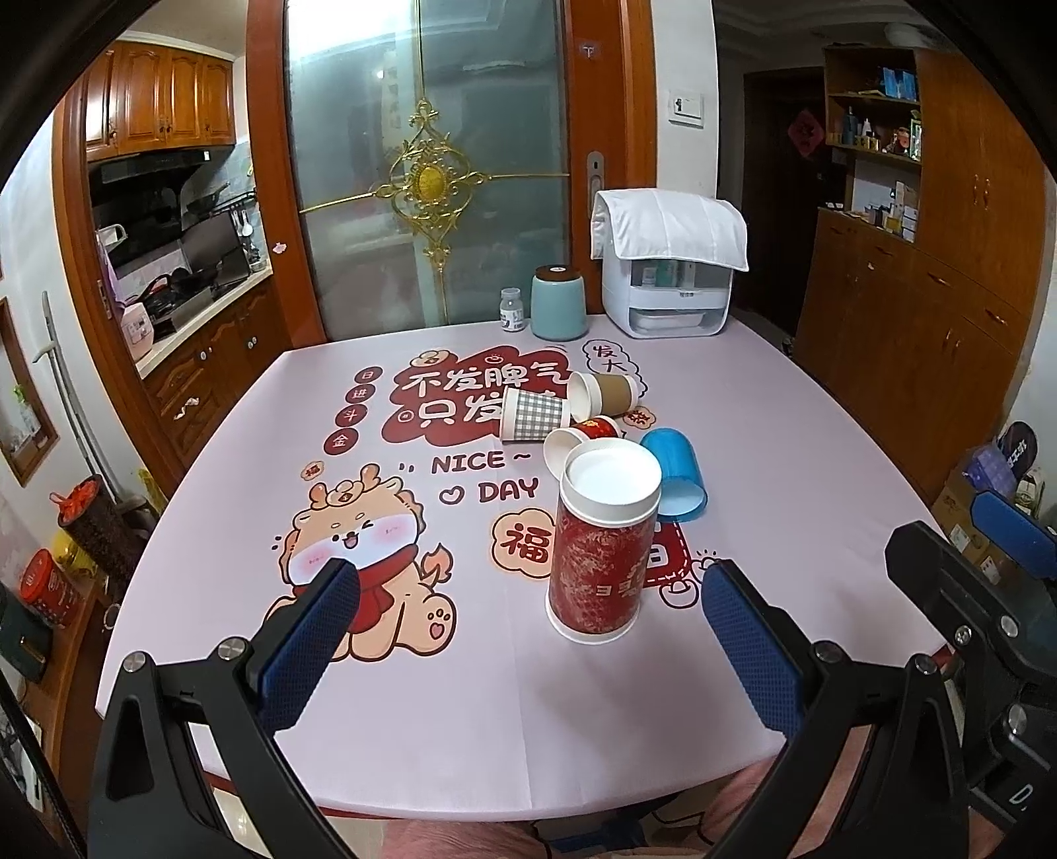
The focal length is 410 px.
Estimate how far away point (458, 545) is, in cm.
42.2
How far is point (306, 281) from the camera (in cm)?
79.4
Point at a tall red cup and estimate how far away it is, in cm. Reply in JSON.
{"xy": [605, 539], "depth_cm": 24.6}
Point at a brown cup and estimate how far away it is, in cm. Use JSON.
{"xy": [605, 395], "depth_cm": 54.4}
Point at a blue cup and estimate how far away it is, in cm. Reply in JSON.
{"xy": [674, 473], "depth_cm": 40.2}
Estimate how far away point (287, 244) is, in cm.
72.5
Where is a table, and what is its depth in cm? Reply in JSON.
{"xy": [760, 410], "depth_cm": 59.3}
